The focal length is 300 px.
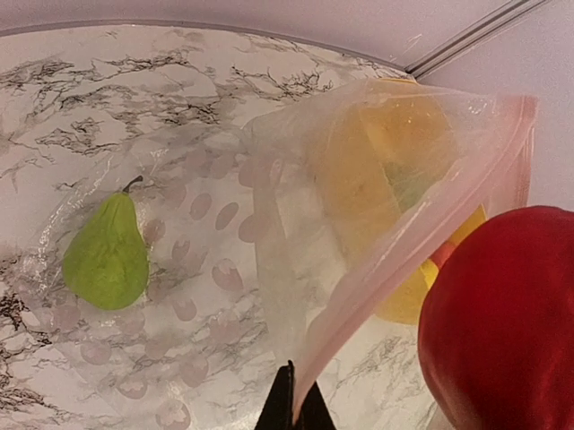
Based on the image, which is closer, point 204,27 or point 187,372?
point 187,372

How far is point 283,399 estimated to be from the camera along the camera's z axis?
71 millimetres

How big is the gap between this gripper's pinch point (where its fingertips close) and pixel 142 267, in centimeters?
17.9

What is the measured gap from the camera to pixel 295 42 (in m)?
0.434

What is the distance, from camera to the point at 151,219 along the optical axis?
0.890 feet

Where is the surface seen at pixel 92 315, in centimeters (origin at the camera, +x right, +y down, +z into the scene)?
(-17.9, 8.5, 22.2)

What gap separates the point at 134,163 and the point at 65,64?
0.515 feet

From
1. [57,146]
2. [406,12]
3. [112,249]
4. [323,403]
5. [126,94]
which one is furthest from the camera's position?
[406,12]

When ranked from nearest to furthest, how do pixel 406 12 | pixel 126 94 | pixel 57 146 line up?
pixel 57 146, pixel 126 94, pixel 406 12

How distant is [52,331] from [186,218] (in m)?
0.175

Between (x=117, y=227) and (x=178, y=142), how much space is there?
0.129 meters

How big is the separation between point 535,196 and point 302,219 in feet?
1.635

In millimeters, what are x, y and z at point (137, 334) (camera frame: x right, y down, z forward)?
(-142, 104, 240)

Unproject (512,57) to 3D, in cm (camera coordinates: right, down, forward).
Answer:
(46.0, -34.1, 45.3)

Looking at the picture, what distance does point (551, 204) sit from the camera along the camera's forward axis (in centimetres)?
45.4

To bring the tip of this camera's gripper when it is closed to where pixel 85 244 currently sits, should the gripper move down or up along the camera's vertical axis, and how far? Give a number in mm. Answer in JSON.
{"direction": "up", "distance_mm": 35}

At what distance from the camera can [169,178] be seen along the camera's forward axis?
289mm

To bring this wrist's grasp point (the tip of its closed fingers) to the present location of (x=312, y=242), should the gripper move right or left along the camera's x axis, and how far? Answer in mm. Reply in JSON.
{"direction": "right", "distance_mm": 23}

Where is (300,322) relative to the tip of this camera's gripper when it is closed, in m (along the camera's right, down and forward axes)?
(0.008, 0.061, 0.236)

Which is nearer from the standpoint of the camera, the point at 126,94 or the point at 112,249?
the point at 112,249

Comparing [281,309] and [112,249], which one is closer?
[112,249]

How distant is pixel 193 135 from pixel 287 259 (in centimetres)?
17.5

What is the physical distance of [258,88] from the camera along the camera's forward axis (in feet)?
1.225

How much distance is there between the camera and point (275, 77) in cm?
39.3

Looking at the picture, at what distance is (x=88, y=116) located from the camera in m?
0.253

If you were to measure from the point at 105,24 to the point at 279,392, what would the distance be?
426 mm

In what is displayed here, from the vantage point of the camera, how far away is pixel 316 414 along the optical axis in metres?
0.064
